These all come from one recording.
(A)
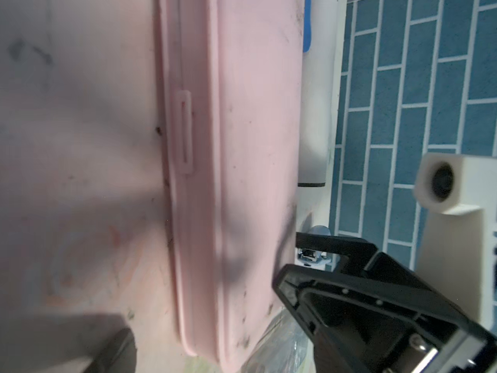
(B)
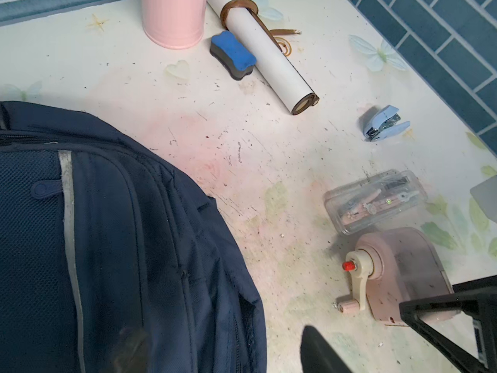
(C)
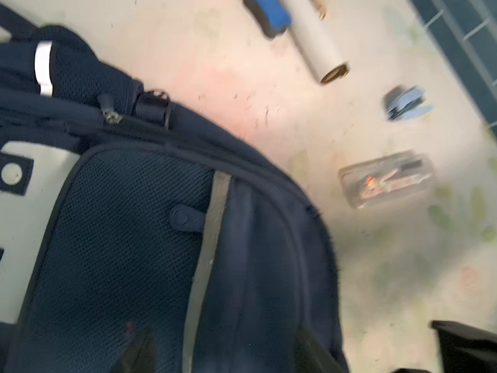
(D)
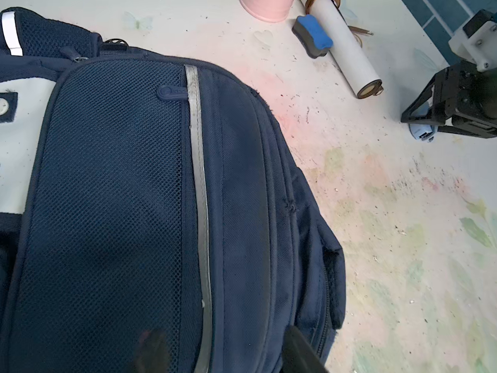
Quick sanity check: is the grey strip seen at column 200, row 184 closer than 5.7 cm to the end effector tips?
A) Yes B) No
B
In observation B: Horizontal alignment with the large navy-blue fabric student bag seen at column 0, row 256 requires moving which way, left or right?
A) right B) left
B
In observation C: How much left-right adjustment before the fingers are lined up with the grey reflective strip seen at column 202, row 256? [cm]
left by 1.2 cm
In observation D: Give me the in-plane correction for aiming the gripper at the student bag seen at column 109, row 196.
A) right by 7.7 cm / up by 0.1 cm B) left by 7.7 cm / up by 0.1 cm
B
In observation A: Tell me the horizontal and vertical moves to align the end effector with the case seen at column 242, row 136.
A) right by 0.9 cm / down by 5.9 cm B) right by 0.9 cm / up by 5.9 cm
B
